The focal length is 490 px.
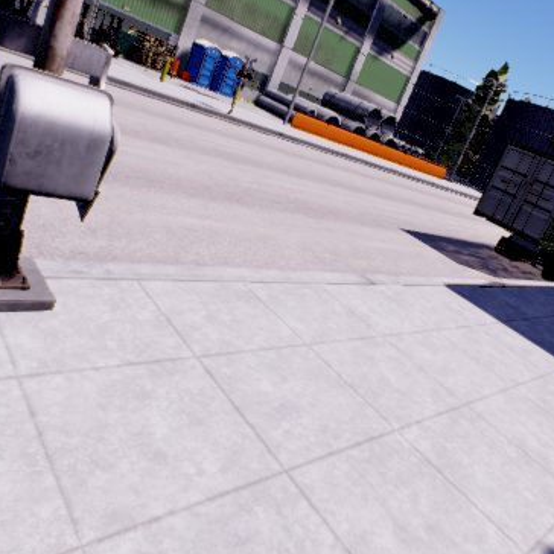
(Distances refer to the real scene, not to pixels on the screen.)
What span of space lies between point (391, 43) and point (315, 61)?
29.9 feet

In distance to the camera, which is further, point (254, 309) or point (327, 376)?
point (254, 309)

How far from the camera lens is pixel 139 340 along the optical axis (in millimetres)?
4126

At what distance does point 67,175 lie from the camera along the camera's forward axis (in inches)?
130

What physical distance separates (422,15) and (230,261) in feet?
152

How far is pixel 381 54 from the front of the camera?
42825mm

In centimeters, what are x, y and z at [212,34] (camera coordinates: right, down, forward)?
(-441, -1718, 3371)

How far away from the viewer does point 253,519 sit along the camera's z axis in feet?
9.62

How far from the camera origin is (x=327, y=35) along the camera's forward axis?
3875 centimetres

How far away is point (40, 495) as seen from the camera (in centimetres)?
269

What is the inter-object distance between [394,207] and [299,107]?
20.3 meters

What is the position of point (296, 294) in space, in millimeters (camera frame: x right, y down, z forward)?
(272, 186, 6057)

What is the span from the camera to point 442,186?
35.1 m

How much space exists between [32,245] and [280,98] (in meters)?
34.0

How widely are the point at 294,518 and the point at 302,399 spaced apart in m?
1.17

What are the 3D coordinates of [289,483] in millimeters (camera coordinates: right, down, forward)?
(112, 1287, 3261)

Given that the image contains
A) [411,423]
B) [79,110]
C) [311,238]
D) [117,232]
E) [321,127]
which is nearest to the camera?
[79,110]

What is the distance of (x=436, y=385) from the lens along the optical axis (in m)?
5.14

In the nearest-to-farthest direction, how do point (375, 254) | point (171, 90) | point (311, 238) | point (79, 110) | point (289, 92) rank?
point (79, 110) < point (311, 238) < point (375, 254) < point (171, 90) < point (289, 92)

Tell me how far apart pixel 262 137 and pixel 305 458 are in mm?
19724

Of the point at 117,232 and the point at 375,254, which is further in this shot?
the point at 375,254

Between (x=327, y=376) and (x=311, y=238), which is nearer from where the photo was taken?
(x=327, y=376)

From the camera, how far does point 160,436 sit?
3.28 meters
